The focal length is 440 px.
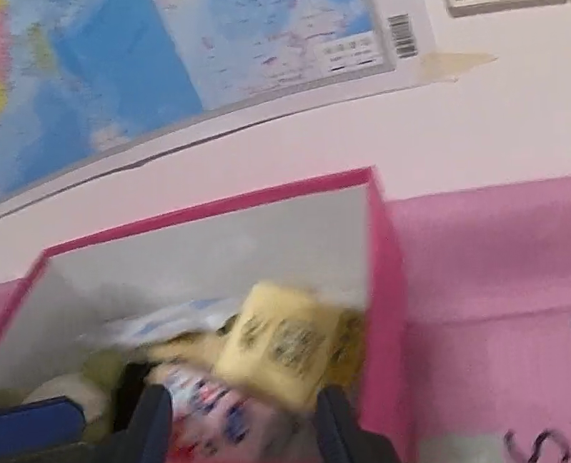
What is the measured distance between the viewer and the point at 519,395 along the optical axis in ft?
0.690

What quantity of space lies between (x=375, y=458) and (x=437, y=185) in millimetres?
254

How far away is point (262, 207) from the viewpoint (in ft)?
0.921

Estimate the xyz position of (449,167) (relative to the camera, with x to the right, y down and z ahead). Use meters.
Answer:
(0.116, -0.047, 0.295)

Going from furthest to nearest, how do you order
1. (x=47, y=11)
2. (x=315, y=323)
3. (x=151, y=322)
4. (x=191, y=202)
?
(x=191, y=202), (x=47, y=11), (x=151, y=322), (x=315, y=323)

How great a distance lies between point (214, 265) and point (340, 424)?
0.777 ft

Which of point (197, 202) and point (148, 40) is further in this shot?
point (197, 202)

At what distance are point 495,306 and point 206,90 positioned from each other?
0.808ft

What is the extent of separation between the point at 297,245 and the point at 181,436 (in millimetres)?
146

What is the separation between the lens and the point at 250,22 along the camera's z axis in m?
0.266

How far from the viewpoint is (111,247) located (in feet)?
1.077

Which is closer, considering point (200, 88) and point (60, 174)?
point (200, 88)

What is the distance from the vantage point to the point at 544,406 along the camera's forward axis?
0.198 metres

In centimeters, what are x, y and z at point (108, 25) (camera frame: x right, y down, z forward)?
(-12.3, -15.4, 27.6)

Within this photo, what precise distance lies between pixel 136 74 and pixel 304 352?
23.2cm

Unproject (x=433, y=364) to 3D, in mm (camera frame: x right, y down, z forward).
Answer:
(92, 78, 250)

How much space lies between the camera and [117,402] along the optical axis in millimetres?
234

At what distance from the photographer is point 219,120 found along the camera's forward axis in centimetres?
31.1

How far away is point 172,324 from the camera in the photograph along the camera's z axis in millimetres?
243

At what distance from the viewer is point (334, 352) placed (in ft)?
0.636

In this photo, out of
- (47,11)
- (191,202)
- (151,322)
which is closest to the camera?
(151,322)

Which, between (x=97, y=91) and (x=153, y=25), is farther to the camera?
(x=97, y=91)

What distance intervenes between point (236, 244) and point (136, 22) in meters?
0.175
